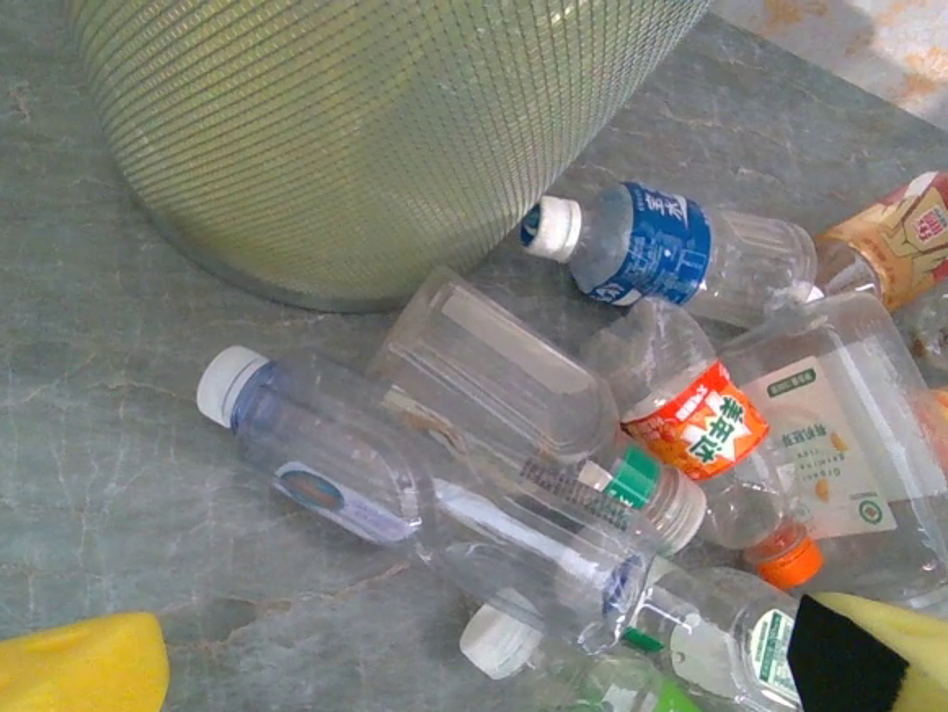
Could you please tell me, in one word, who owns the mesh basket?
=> Unknown
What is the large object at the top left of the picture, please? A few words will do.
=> A wire mesh bin
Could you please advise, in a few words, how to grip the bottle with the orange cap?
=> Gently, around its middle
Along the tool's pointing axis, how far past the tip is the blue-banded bottle at (663,245)? Tell me briefly.
=> Still 250 mm.
Looking at the image, is the blue-banded bottle at (663,245) situated on the gripper's left or right? Tell me briefly.
=> The answer is right.
